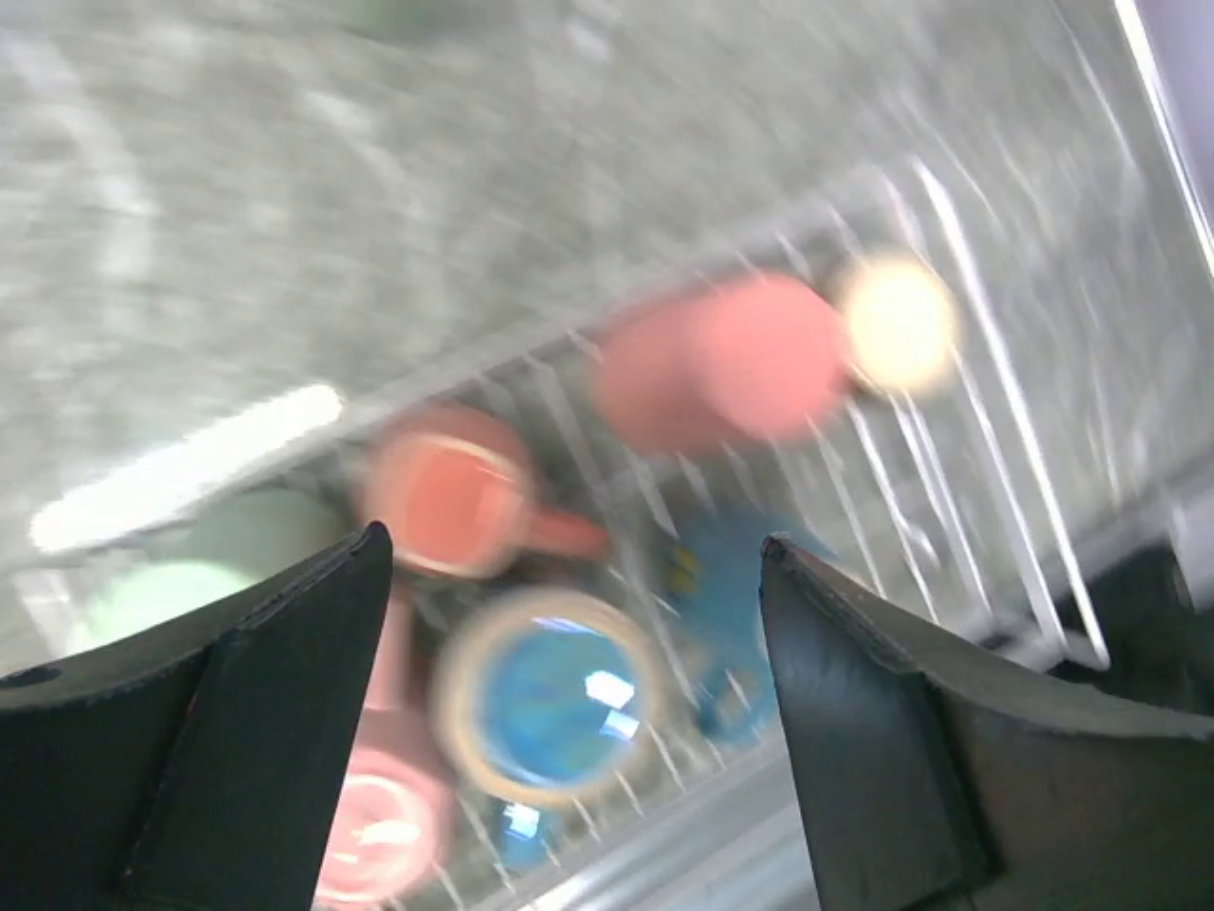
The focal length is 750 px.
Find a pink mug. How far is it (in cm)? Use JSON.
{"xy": [448, 488], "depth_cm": 27.6}
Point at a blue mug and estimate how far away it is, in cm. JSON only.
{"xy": [714, 568], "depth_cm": 34.7}
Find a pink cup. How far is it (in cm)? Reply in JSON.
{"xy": [389, 834], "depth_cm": 26.9}
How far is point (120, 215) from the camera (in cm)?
37.9
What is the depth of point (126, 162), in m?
0.38
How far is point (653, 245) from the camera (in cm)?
44.4
